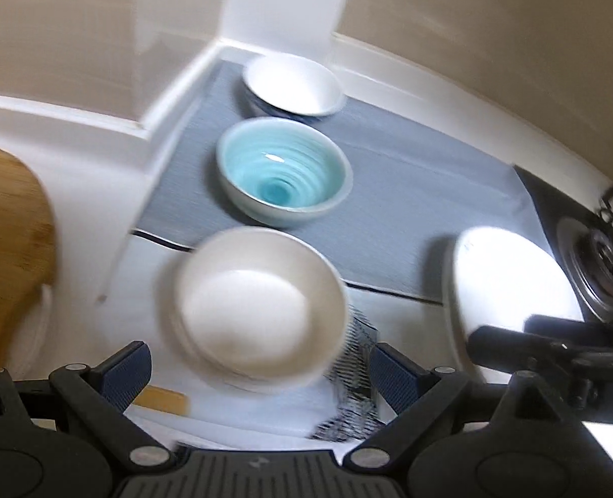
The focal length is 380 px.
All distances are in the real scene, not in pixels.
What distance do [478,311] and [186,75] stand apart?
1.317 feet

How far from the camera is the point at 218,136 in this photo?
39.1 centimetres

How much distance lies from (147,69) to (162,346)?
23.2 cm

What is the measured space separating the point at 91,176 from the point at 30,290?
0.465 ft

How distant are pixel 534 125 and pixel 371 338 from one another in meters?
0.58

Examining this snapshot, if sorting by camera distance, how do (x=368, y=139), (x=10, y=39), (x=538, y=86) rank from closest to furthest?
(x=10, y=39), (x=368, y=139), (x=538, y=86)

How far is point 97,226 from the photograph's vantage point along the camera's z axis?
301 millimetres

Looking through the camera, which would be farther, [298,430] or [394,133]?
[394,133]

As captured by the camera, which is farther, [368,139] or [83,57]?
[368,139]

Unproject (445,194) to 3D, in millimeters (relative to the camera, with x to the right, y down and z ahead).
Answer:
(181, -71, 458)

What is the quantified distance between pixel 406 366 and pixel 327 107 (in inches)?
14.69

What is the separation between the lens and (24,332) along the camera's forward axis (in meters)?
0.22

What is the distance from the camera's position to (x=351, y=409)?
26.8 cm

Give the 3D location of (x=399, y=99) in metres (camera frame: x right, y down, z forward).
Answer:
(0.160, -0.248, 0.578)

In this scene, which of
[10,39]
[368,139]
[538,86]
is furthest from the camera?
[538,86]

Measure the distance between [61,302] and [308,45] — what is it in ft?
1.37

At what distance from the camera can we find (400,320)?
333 mm

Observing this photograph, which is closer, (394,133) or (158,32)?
(158,32)

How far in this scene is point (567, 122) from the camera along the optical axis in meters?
0.57

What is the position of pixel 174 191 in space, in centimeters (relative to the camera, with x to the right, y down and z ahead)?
(-12.3, -5.5, 33.5)

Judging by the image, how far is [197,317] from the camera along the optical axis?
274mm

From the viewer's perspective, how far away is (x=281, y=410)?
9.94 inches

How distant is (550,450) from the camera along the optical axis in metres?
0.06
